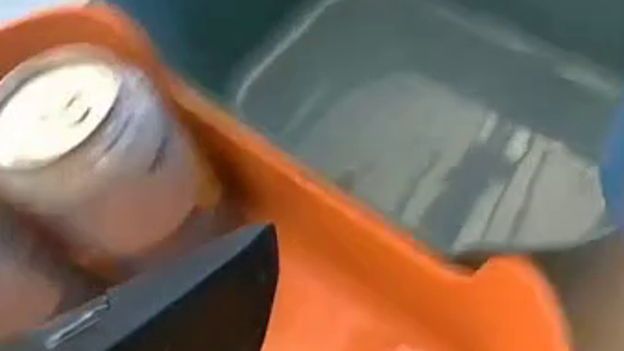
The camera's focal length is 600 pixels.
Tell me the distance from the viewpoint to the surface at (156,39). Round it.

Somewhere near 36 cm.

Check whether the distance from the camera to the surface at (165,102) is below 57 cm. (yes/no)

Yes

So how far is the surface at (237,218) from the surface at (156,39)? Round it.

Just about 11 cm.

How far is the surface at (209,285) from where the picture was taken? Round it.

Approximately 9 cm.

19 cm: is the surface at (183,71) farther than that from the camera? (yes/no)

Yes

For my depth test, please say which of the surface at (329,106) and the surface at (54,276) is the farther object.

the surface at (329,106)

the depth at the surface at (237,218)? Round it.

34 cm.

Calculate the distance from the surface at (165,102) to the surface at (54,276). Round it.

Best guess: 9 cm.

